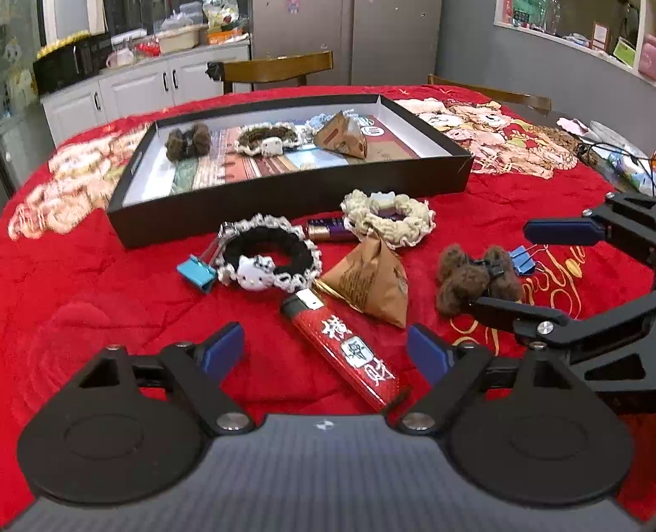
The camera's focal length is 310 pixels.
In this picture, how far from the camera is the spot at (334, 25), in centimeters? No need to be exact.
110 cm

i need the depth for the spot at (244, 81)
Report lengths in centimeters. No need to be exact.
96 cm

which one closer to camera, the spot at (79, 409) or the spot at (435, 12)?
The spot at (79, 409)

How far from the camera would you say the spot at (469, 287) is, in centimeters? No need to be exact.
17 cm

